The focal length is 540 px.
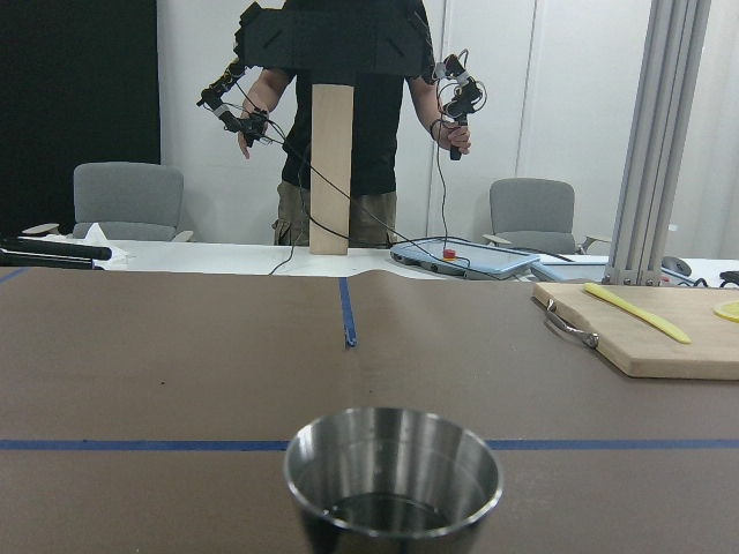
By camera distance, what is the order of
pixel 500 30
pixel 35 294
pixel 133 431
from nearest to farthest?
1. pixel 133 431
2. pixel 35 294
3. pixel 500 30

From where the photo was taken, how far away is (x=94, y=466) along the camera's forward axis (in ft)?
0.979

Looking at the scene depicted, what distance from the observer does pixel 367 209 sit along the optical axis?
1701mm

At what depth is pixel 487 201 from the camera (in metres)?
2.664

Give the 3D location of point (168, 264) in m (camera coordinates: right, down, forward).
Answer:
(-0.431, -0.033, 1.146)

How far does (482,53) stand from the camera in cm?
247.0

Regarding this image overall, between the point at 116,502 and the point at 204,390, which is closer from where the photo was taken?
the point at 116,502

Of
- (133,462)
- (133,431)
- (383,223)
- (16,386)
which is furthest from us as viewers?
(383,223)

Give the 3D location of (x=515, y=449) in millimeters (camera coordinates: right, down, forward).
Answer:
(91, 106, 337)

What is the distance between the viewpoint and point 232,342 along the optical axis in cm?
48.3

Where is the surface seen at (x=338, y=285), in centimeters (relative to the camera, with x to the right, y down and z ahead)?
(-3.9, 0.7, 67.8)

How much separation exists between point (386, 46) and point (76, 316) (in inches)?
36.92

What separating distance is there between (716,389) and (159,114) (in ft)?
7.911

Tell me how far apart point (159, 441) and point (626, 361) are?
14.43 inches

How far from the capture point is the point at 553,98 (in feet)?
8.408

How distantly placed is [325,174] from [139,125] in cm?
139.8

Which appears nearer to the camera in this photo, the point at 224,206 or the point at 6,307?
the point at 6,307

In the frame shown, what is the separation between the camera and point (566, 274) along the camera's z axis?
111.9cm

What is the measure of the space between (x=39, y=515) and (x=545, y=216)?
8.255 feet

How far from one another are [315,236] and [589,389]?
3.114 feet

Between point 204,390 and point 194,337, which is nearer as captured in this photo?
point 204,390

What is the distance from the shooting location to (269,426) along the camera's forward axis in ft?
1.145

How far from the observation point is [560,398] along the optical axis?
40.8 centimetres
